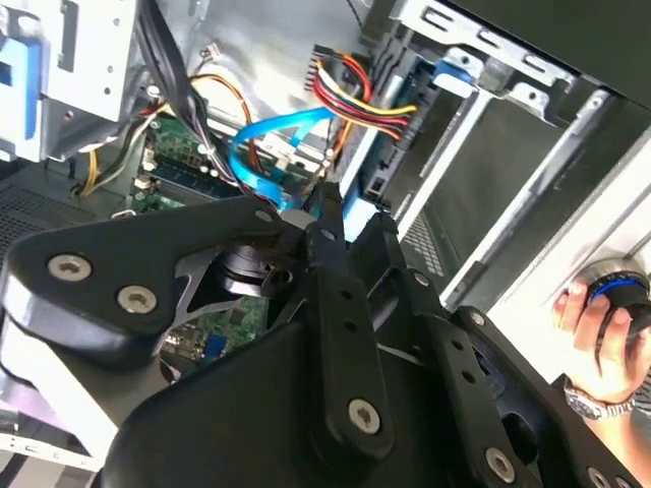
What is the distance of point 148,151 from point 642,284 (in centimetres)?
49.1

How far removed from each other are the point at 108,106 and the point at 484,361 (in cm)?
19.0

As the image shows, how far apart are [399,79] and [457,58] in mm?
27

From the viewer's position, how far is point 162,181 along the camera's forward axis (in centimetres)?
34.6

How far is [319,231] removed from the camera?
0.396 feet

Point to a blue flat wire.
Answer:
(268, 188)

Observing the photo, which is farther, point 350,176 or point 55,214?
point 55,214

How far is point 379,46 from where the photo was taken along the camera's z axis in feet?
0.94

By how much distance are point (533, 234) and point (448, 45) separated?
10.0cm

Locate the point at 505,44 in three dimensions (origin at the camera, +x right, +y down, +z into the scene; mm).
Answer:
(73, -80, 161)

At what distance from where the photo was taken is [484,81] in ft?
0.61

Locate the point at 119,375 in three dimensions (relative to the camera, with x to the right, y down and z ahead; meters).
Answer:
(-0.033, 0.022, 0.065)

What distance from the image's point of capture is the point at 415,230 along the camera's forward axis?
1.036 feet

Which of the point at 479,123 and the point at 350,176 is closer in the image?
the point at 350,176

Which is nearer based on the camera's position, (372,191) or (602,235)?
(372,191)

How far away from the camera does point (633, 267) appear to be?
1.342 feet

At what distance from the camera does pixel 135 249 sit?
0.258 ft

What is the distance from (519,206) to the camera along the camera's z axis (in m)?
0.20
